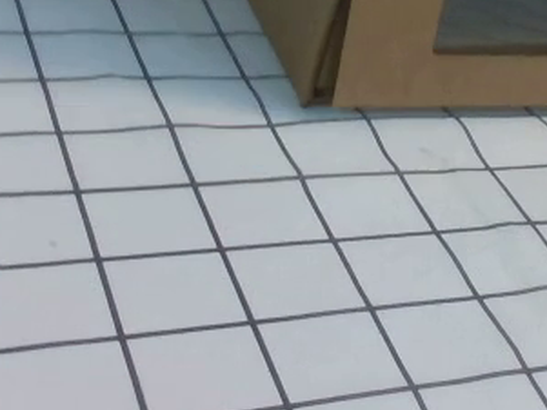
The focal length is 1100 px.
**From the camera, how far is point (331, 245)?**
0.437m.

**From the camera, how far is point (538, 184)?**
0.502m.

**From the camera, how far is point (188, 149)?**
0.466m.

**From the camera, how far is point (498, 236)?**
0.464m.

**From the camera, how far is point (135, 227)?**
0.421m.

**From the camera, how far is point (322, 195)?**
0.461m.

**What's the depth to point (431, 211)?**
0.469m.

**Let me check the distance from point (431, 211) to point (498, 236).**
0.030m.

